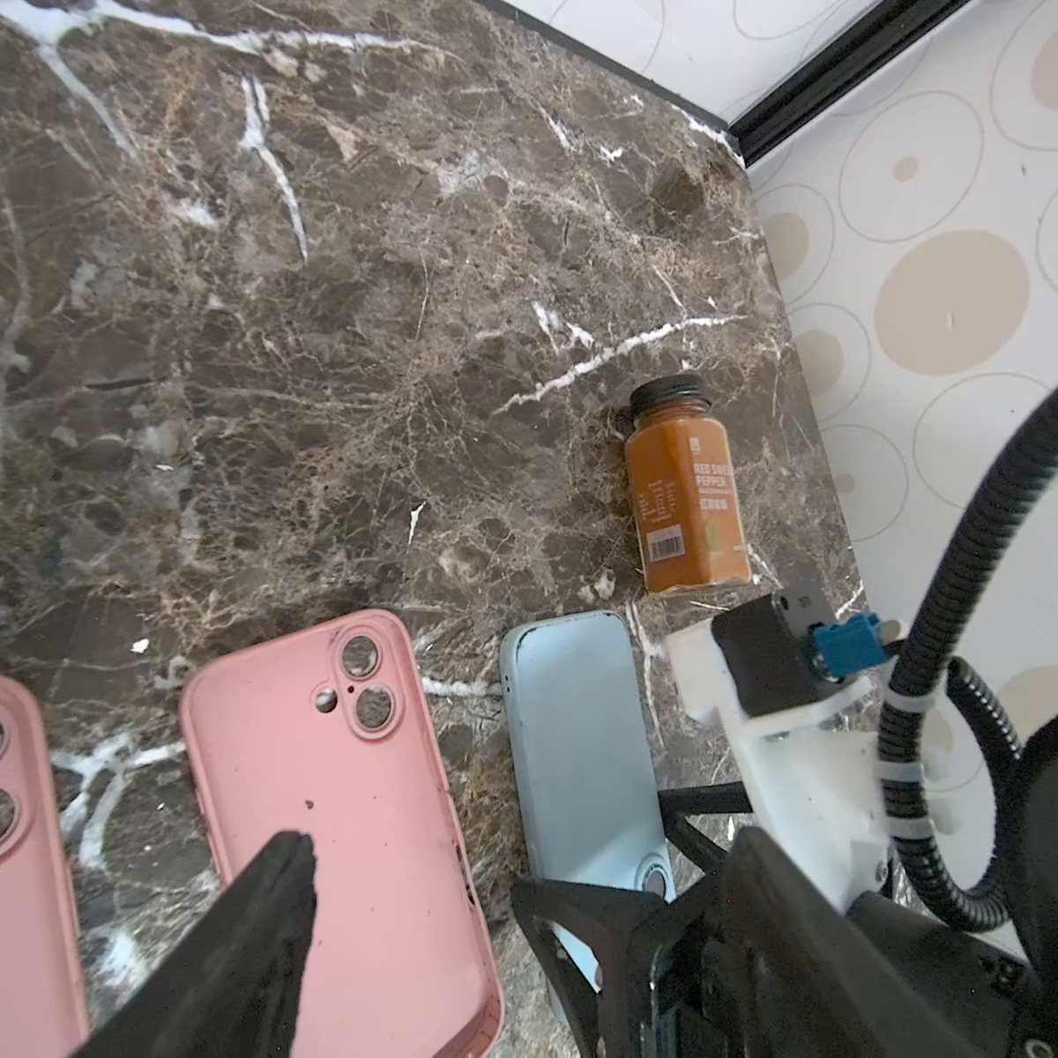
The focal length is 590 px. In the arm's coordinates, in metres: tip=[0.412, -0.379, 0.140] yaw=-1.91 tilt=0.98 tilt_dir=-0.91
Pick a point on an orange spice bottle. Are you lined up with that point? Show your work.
Orange spice bottle: at (683, 494)
Going straight down, the gripper lands at: (264, 806)
Error right in the image: about 0.177 m
Error up in the image: about 0.125 m
Image right, in the arm's axes = (cos(yaw), sin(yaw)) = (cos(-1.91), sin(-1.91)) = (-0.333, -0.943)
Image up, in the arm's axes = (-sin(yaw), cos(yaw)) = (0.943, -0.333)
Move = error right * image right + error up * image up = 0.177 * (-0.333, -0.943) + 0.125 * (0.943, -0.333) = (0.059, -0.209) m
New position = tip + move = (0.412, -0.379) + (0.059, -0.209) = (0.471, -0.588) m
Length of the move = sqrt(0.059^2 + (-0.209)^2) = 0.217 m
Lined up (within 0.02 m)? 0.217 >= 0.02, so no
